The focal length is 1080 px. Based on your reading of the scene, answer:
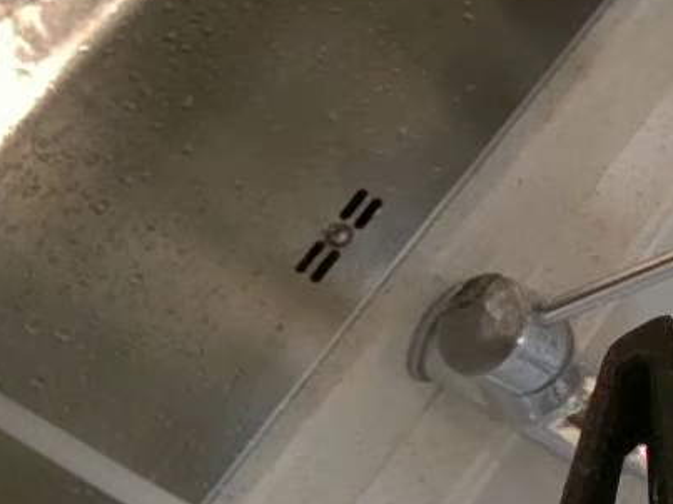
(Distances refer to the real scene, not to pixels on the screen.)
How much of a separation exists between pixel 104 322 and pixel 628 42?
319 millimetres

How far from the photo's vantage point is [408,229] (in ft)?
1.934

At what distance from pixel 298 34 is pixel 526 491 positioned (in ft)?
0.953

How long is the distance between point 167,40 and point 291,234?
14.8 cm

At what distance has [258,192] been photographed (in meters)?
0.618

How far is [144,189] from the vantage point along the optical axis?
634mm

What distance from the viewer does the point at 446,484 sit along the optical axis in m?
0.590

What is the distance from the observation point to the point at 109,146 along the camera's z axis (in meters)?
0.652

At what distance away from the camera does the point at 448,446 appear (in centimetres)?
59.6

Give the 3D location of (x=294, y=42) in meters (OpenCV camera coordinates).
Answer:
(-0.019, -0.116, 0.659)

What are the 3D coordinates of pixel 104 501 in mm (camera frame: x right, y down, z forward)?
(-109, 123, 559)

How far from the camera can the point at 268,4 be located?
0.674 meters

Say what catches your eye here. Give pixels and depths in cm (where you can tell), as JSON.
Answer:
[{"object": "steel sink", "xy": [209, 207], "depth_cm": 62.0}, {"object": "water stream", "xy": [60, 448]}, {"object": "faucet lever", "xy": [618, 277], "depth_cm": 60.4}]

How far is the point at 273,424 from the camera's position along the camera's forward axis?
21.80 inches

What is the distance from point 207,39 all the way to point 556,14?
198 millimetres
